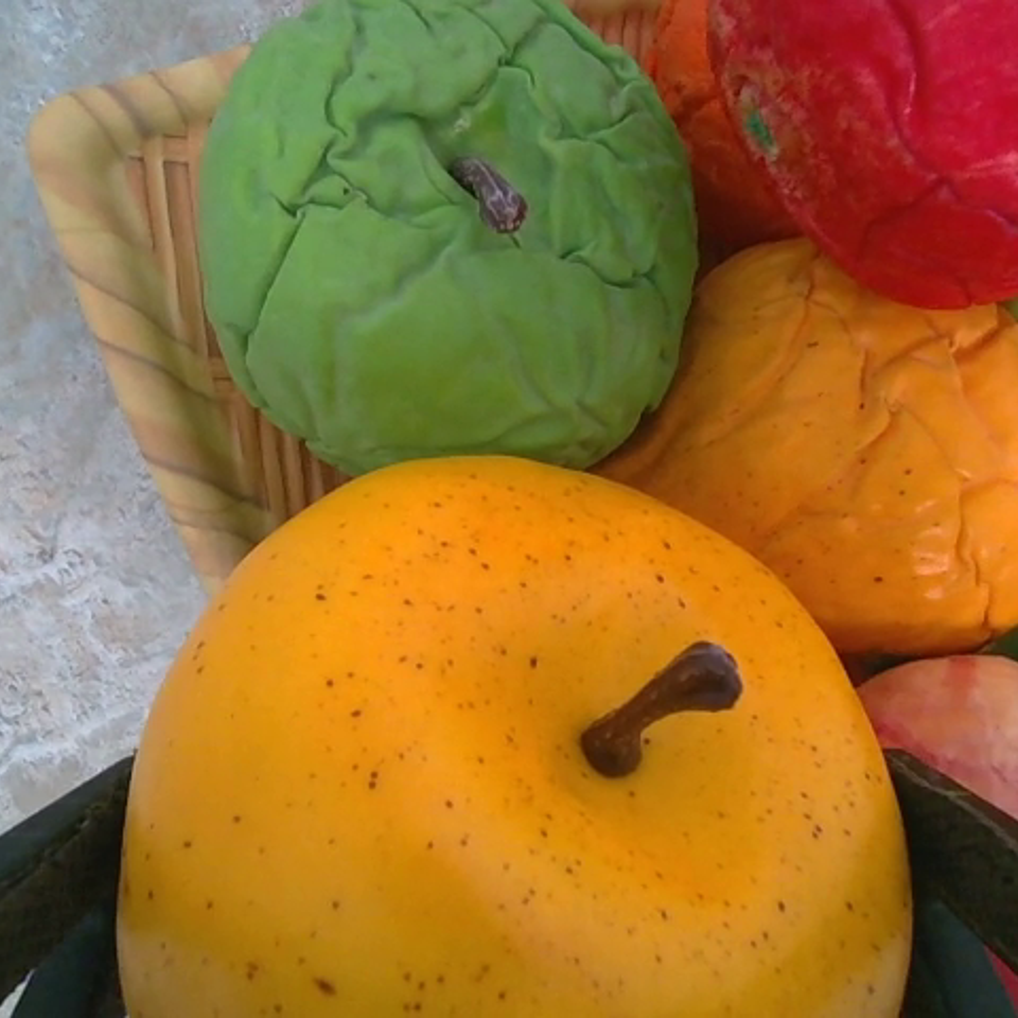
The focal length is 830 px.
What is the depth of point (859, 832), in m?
0.073
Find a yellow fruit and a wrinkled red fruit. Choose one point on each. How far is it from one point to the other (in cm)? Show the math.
Yellow fruit: at (374, 821), depth: about 6.1 cm
Wrinkled red fruit: at (974, 149), depth: about 7.1 cm
Offset across the image: about 7.4 cm
Depth offset = 7.1 - 6.1 = 1.0 cm
Distance = sqrt(offset across the image^2 + depth offset^2) = sqrt(7.4^2 + 1.0^2) = 7.5 cm
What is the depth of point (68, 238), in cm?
12.4
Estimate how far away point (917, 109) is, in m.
0.072
